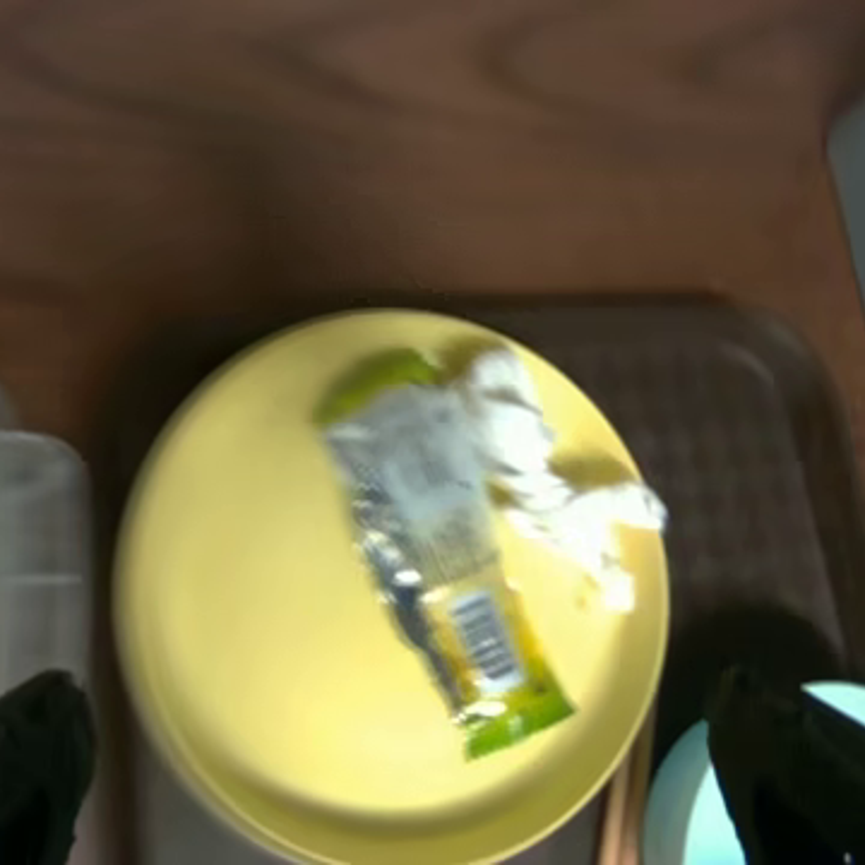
Relative to the end effector, the plate at column 301, row 729 falls on the left.
The axial distance from the jaws to the plate at column 301, row 729 is 11.8 centimetres.
In the wrist view, the vertical jog that puts the tool tip in line with the plate at column 301, row 729 is 13.0 centimetres down.
